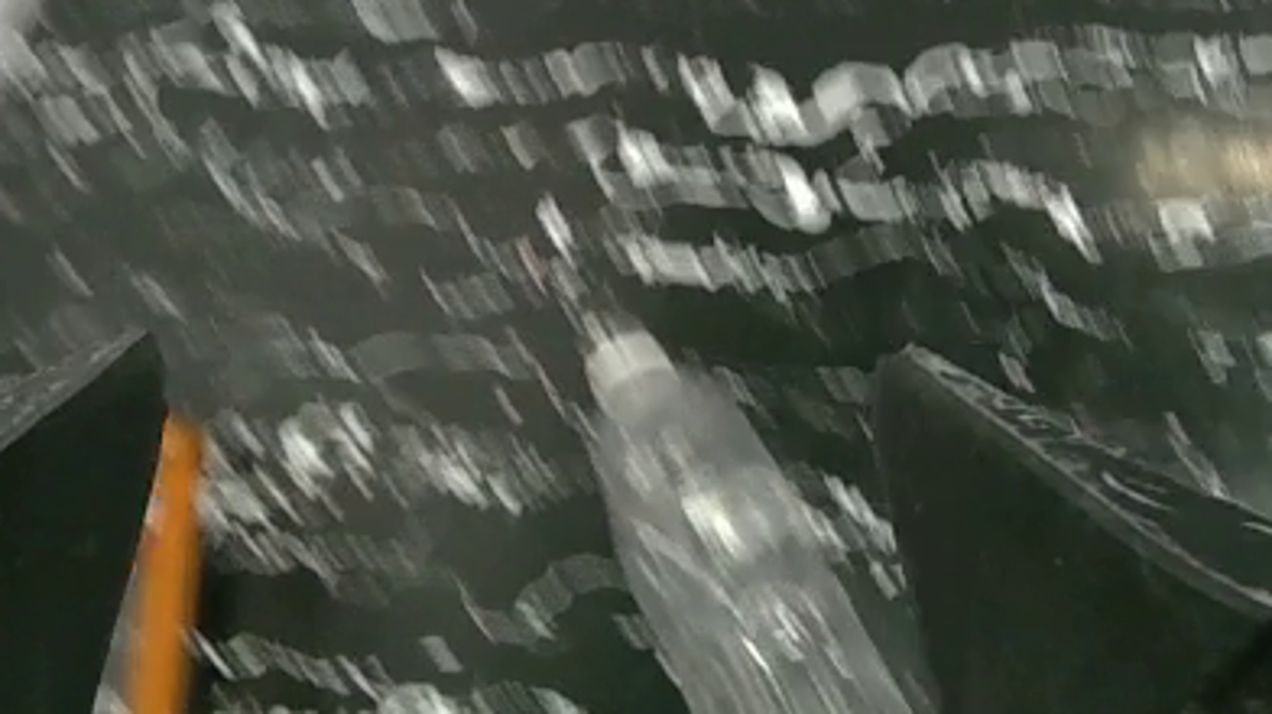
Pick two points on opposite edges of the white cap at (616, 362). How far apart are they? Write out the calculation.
Physical span ≈ 3.2 cm
Opposite edges: (588, 377), (658, 342)
Span in the image = √((658 - 588)² + (377 - 342)²) = 78 px
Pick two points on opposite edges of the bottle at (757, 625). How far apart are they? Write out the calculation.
Physical span ≈ 6.8 cm
Opposite edges: (671, 669), (838, 584)
Span in the image = √((838 - 671)² + (669 - 584)²) = 187 px
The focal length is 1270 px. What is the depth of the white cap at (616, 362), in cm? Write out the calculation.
Depth = focal length · physical span / span in the image = 1270 · 3.2 / 78 = 52.1 cm
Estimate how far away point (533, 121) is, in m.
0.595
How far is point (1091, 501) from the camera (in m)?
0.102
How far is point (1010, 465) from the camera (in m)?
0.116
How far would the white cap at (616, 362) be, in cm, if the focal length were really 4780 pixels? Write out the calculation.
Depth = focal length · physical span / span in the image = 4780 · 3.2 / 78 = 196.1 cm
